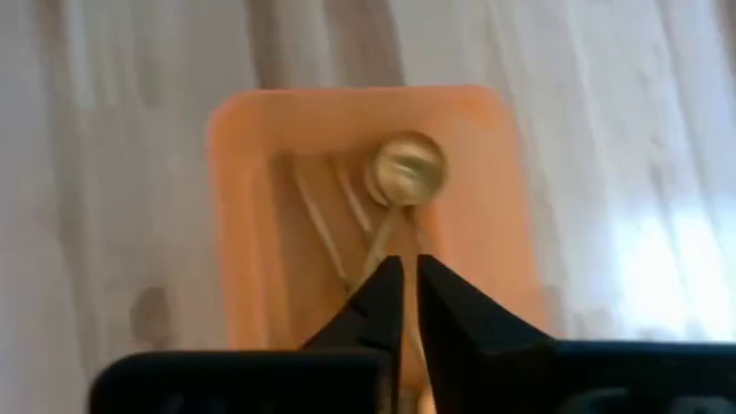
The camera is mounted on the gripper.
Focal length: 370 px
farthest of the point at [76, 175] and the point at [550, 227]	the point at [550, 227]
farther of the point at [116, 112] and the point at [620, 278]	the point at [620, 278]
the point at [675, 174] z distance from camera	27.2 centimetres
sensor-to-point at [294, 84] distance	20.7 centimetres
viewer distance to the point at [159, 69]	19.0 centimetres
